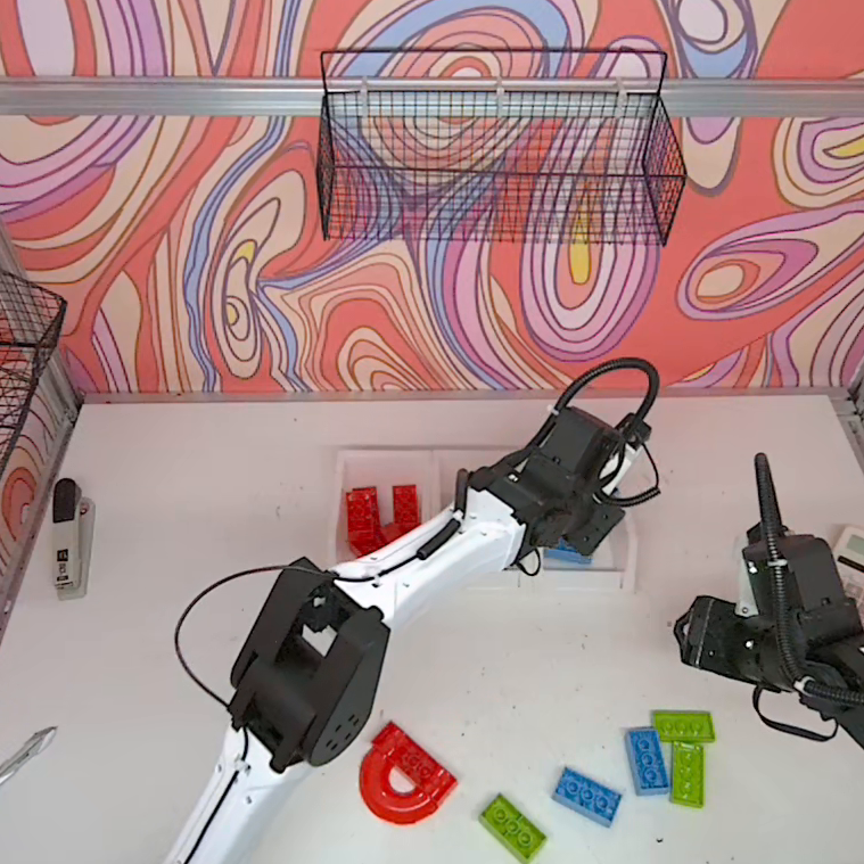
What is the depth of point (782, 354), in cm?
124.4
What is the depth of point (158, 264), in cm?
111.2
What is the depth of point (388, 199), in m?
1.051
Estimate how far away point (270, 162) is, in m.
1.010
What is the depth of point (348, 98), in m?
0.906
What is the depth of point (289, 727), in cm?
58.4
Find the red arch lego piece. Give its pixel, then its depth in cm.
(400, 783), 86.5 cm
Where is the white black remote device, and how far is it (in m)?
(73, 515), 1.042 m
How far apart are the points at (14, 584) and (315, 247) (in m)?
0.585
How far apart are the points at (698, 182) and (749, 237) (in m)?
0.110
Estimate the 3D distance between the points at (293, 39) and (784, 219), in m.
0.640
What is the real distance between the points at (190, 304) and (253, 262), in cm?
11.8
